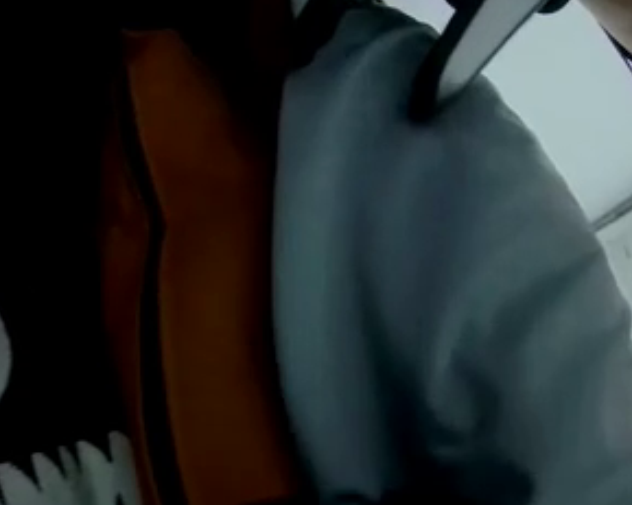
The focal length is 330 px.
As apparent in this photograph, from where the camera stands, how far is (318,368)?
0.362 feet

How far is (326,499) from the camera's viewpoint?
92 mm

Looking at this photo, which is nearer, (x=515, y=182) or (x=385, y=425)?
(x=385, y=425)

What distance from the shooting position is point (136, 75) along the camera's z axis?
195 millimetres

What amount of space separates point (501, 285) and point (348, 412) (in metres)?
0.08

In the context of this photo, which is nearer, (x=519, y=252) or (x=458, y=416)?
(x=458, y=416)

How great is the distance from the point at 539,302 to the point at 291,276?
93mm

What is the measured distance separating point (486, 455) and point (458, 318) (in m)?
0.05

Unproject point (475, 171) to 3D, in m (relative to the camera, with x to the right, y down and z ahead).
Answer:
(0.059, -0.033, 0.119)

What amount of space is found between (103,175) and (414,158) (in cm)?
16.7

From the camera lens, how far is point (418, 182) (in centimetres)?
12.2

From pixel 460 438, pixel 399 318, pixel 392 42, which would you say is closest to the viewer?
pixel 460 438

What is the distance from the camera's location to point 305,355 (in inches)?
4.41

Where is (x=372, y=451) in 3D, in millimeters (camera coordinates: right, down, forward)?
(19, 68, 98)

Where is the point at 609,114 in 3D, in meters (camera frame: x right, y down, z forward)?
(0.831, -0.456, 0.767)

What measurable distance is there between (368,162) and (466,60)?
0.06 meters

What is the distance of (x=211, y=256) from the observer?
139 mm

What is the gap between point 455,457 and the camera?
90mm

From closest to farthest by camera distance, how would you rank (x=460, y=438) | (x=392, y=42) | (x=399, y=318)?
1. (x=460, y=438)
2. (x=399, y=318)
3. (x=392, y=42)

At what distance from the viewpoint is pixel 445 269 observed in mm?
122

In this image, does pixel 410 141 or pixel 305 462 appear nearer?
pixel 305 462

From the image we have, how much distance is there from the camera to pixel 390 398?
105mm

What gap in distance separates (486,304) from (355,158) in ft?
0.25
